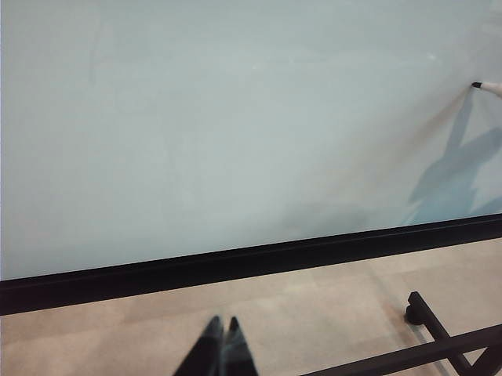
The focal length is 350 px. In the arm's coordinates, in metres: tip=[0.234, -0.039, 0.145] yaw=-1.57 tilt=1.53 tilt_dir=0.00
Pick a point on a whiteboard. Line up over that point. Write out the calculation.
Whiteboard: pixel (173, 128)
Going straight down, the gripper lands: below the picture
Offset right in the picture ≈ -0.060 m
Offset up in the picture ≈ 0.206 m
Picture right, in the arm's axes = (cos(yaw), sin(yaw)) = (cos(-1.57), sin(-1.57)) = (0.001, -1.000)
Picture up, in the arm's axes = (-sin(yaw), cos(yaw)) = (1.000, 0.001)
Move = offset right * picture right + offset up * picture up = -0.060 * (0.001, -1.000) + 0.206 * (1.000, 0.001) = (0.206, 0.060) m
New position = tip + move = (0.234, -0.039) + (0.206, 0.060) = (0.440, 0.021) m
Length of the move = sqrt(0.206^2 + 0.060^2) = 0.215 m
Lined up already (within 0.02 m)? 0.215 >= 0.02, so no
